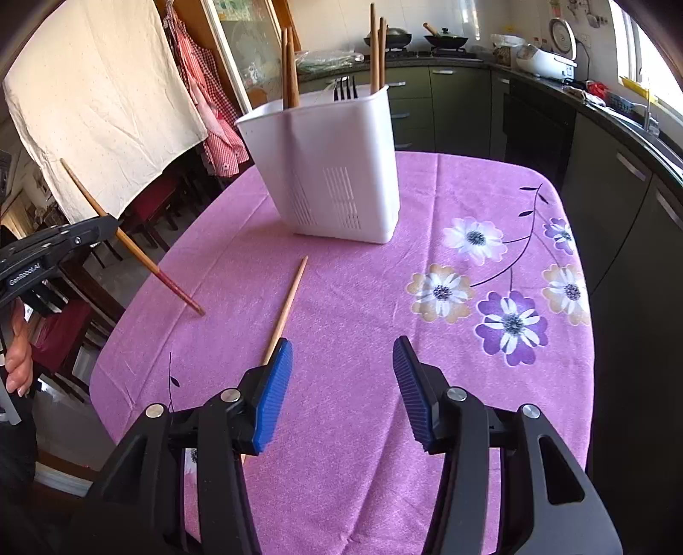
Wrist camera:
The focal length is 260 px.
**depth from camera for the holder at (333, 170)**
approximately 21.8 centimeters

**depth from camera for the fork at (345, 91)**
approximately 19.8 centimeters

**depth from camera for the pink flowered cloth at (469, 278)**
approximately 22.6 centimeters

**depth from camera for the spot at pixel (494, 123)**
approximately 122.9 centimeters

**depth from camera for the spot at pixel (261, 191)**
approximately 42.8 centimeters

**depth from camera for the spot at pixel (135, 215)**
approximately 125.8 centimeters

